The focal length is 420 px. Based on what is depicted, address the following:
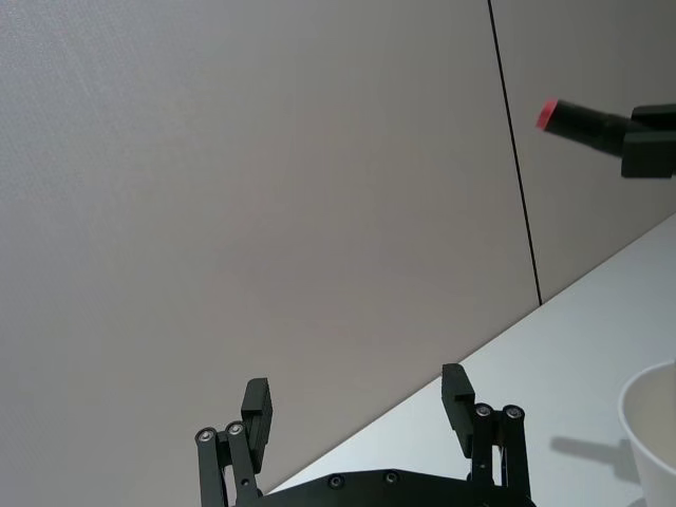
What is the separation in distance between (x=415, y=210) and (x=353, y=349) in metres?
0.145

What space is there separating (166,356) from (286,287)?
10.6cm

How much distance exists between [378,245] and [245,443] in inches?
10.06

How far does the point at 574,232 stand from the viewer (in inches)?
20.59

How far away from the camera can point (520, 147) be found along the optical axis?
45.8cm

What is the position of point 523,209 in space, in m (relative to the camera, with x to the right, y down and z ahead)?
(0.210, -0.043, 0.475)

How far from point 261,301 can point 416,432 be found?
0.189m

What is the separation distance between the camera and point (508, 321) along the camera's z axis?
48.9 cm

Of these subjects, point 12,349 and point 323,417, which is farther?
point 323,417

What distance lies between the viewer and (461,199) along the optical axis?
1.405 ft

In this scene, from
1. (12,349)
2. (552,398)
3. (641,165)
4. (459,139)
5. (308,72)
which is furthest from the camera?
(459,139)

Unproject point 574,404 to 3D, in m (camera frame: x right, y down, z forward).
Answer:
(0.208, 0.139, 0.365)

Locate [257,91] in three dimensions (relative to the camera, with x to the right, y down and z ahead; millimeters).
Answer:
(-63, -119, 317)

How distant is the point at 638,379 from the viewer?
8.18 inches

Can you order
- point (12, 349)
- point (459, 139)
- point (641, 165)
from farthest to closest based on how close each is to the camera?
point (459, 139), point (12, 349), point (641, 165)

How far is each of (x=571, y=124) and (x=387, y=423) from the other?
31.6 cm

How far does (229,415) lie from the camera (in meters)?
0.341

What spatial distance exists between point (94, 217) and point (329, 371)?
22.9cm

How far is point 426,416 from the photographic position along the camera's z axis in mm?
396

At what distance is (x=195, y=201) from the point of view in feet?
1.009

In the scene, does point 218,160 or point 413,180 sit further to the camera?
point 413,180

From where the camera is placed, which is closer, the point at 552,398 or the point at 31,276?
the point at 31,276

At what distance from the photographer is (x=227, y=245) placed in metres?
0.323
